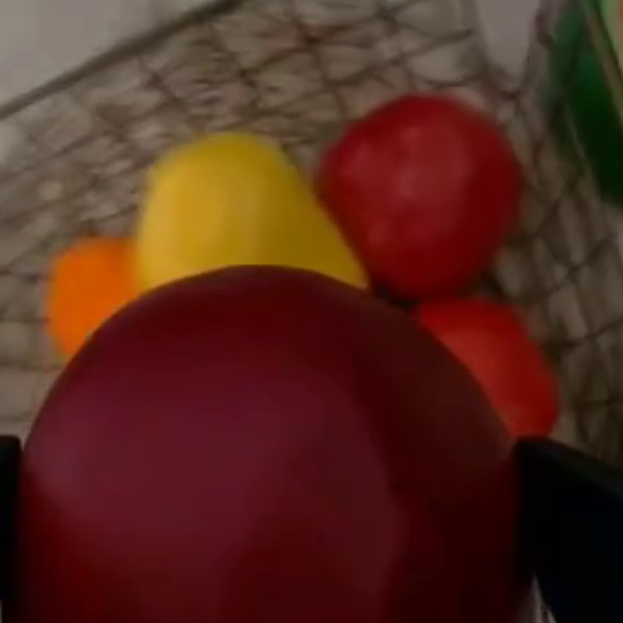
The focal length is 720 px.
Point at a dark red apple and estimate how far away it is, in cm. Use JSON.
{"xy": [263, 479], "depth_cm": 8.3}
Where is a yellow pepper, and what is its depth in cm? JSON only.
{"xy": [232, 208], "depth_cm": 24.0}
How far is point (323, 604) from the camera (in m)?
0.081
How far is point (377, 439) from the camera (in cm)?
8.4
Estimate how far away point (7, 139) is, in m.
0.450
